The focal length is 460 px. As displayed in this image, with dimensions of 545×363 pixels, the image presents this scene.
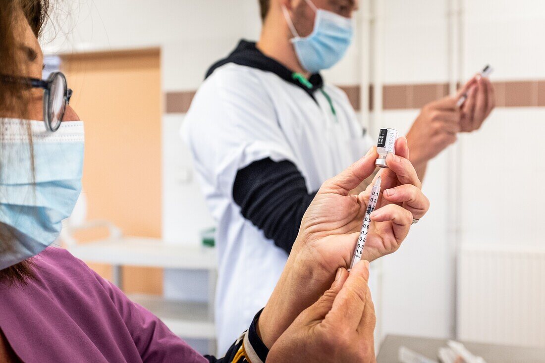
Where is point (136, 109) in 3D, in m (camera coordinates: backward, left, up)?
(-2.77, 0.82, 0.44)

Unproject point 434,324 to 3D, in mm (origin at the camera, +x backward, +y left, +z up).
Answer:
(-2326, -824, -724)

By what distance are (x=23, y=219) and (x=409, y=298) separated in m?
2.16

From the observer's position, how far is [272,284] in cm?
96

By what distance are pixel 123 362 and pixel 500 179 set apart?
2101 mm

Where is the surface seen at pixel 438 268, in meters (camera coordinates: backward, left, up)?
(-2.32, -0.84, -0.44)

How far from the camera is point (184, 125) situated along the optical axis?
1.09m

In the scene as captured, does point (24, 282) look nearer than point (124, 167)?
Yes

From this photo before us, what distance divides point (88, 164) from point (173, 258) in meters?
1.04

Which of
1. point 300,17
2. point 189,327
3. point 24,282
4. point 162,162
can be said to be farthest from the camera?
point 162,162

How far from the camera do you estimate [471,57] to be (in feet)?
7.44

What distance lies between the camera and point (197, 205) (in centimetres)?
256

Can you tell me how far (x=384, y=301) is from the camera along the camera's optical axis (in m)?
2.37

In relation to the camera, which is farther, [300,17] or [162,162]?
[162,162]

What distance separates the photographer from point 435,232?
7.61 feet

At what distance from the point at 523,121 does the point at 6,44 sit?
232 cm

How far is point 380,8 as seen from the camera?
2.34m

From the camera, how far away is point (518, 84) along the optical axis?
2.22 m

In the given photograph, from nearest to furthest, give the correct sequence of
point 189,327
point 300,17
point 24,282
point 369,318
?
point 369,318, point 24,282, point 300,17, point 189,327

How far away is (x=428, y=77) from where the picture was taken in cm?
233

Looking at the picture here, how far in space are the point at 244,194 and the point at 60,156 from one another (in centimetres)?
41

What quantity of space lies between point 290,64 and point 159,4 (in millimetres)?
1727

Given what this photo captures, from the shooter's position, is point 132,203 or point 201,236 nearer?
point 201,236
